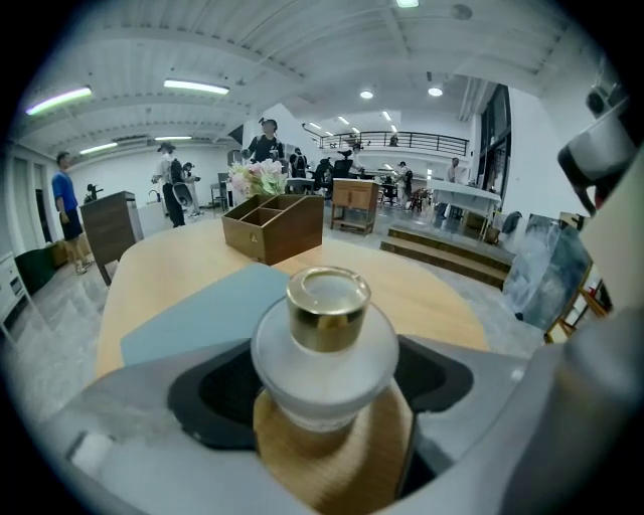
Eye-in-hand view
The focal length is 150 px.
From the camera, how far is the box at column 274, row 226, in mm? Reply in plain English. 230 millimeters, roughly.
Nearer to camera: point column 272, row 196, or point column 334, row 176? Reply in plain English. Looks like point column 272, row 196.
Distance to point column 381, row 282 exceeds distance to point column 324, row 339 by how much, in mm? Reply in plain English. Something like 157 millimeters.
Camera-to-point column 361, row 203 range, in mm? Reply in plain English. Point column 361, row 203 sits about 1828 millimeters away.
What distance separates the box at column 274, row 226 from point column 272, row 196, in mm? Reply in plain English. Around 149 millimeters.
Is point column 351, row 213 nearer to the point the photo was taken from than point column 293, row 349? Nope.
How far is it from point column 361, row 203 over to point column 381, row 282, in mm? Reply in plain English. Around 1817 millimeters.
